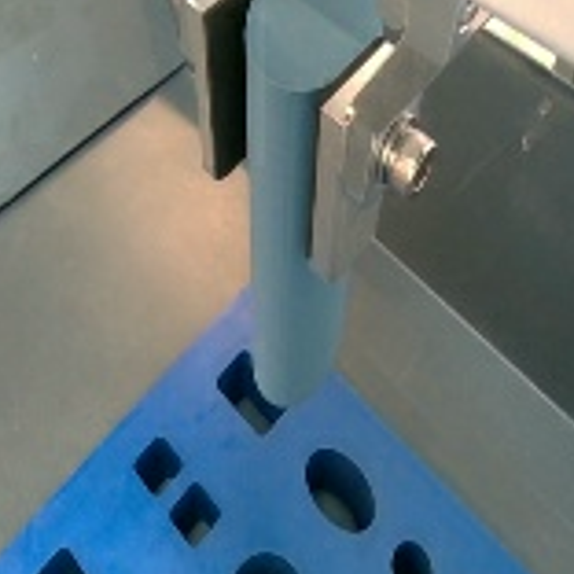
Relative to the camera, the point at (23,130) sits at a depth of 0.48m.
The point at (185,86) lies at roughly 0.57m from the camera.
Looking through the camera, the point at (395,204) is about 0.47m away.
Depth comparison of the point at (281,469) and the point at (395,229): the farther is the point at (395,229).
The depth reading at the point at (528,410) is 0.42m.
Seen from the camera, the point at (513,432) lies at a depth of 0.41m.
